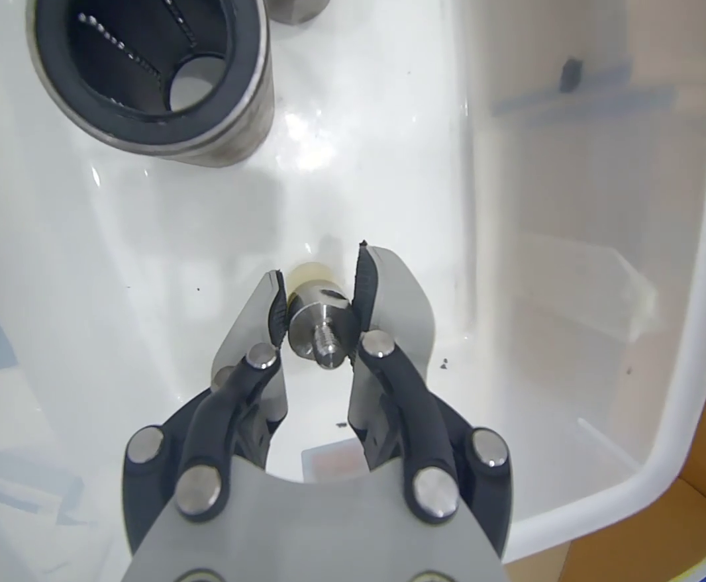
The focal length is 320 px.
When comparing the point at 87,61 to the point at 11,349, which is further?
the point at 11,349

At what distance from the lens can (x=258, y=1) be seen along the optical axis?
59 mm

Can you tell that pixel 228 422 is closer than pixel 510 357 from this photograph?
Yes

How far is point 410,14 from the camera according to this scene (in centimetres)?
12.5

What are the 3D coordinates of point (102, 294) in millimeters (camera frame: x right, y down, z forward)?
(-115, 2, 135)

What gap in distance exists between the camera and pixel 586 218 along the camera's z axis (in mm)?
105

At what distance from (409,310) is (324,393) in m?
0.096

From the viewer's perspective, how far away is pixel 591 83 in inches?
3.52

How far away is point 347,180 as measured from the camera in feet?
0.470

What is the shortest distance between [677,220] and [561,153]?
42 mm

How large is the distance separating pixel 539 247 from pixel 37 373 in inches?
9.29

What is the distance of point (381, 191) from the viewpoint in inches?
5.84

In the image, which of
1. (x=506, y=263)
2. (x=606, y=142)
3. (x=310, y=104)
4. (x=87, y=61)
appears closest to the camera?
(x=87, y=61)

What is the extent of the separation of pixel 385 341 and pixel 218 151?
72 millimetres

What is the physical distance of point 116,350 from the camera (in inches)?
5.72

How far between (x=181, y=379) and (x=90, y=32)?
14.5 centimetres

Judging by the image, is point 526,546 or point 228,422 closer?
point 228,422

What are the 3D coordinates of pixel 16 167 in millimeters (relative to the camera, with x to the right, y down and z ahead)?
(-137, -50, 110)

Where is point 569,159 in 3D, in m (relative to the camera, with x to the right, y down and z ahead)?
(0.073, -0.044, 0.105)

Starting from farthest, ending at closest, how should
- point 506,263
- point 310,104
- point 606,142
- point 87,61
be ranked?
point 506,263
point 310,104
point 606,142
point 87,61

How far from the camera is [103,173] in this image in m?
0.120

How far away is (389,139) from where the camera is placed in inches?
5.55

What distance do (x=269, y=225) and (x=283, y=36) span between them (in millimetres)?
78
